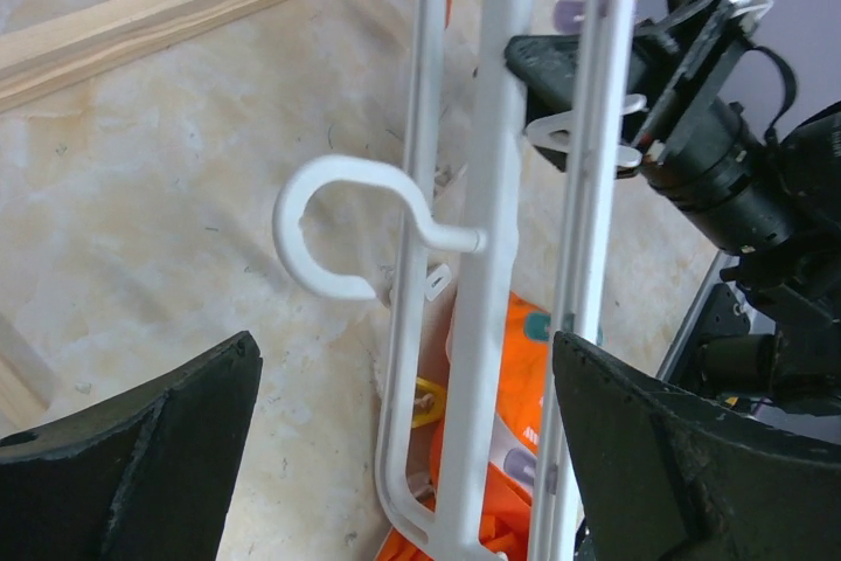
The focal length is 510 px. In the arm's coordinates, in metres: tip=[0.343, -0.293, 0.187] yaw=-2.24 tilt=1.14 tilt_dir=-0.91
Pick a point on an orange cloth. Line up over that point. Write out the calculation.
Orange cloth: at (505, 519)
Where the gripper would land: (270, 368)
Gap right in the picture ≈ 0.152 m
Gap up in the picture ≈ -0.095 m
Picture right, in the arm's axes = (cos(yaw), sin(yaw)) = (cos(-2.24), sin(-2.24)) = (-0.620, -0.784)
Picture up, in the arm's axes = (-sin(yaw), cos(yaw)) = (0.784, -0.620)
Move = gap right * picture right + gap up * picture up = 0.152 * (-0.620, -0.784) + (-0.095) * (0.784, -0.620) = (-0.169, -0.060) m
Target = tip + move = (0.343, -0.293) + (-0.169, -0.060) = (0.174, -0.353) m
Distance to move = sqrt((-0.169)^2 + (-0.060)^2) = 0.179 m
Already lined up (within 0.02 m)? 0.179 >= 0.02, so no
